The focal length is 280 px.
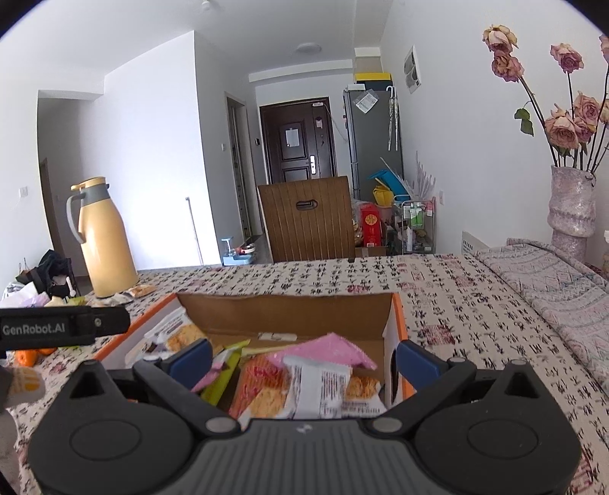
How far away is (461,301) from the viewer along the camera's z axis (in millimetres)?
417

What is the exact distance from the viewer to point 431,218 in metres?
1.881

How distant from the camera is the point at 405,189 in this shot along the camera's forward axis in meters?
2.164

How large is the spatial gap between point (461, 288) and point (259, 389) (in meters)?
0.393

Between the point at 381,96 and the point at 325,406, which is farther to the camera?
the point at 381,96

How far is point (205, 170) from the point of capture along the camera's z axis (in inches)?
99.62

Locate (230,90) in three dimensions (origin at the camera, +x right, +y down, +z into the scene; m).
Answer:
(-0.988, -2.433, 3.056)

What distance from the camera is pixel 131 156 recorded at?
2.494 meters

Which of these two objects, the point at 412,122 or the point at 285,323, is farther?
the point at 412,122

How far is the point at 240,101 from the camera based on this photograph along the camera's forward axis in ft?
11.120

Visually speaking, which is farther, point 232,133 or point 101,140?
point 232,133

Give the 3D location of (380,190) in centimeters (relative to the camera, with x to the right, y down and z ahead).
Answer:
(70.0, -79.3, 251.4)

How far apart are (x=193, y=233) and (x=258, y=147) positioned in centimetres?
220.5

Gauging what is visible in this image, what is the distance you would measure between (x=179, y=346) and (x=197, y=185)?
266.3cm

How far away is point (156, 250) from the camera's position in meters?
2.891

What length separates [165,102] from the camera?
225.6 cm

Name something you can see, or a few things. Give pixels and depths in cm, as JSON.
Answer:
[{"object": "pink packet", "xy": [327, 348], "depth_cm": 28.2}, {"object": "orange-edged cardboard box", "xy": [289, 312], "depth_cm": 36.9}, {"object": "white packet", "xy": [319, 385], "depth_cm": 21.8}]

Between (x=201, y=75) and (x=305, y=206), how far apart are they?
2351 millimetres
